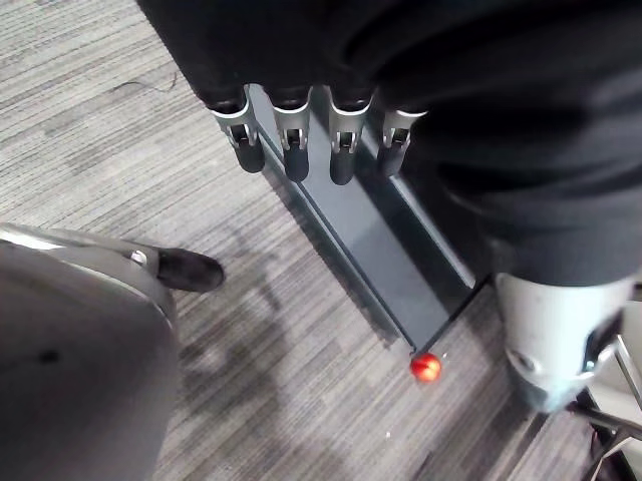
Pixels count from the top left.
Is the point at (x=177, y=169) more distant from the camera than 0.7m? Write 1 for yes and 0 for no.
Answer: 0
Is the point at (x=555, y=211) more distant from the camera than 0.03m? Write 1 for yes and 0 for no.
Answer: 1
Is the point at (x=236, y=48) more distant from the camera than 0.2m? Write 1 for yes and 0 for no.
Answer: 0
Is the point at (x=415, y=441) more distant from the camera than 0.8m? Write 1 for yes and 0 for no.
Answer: 0
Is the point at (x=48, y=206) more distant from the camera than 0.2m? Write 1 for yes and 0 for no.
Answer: 1
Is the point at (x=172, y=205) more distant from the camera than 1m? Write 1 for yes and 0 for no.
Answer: 0
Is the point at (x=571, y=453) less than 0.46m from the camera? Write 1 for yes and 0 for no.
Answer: 0
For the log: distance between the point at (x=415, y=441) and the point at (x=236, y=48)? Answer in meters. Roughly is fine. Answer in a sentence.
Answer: The actual distance between the point at (x=415, y=441) and the point at (x=236, y=48) is close to 0.77m.
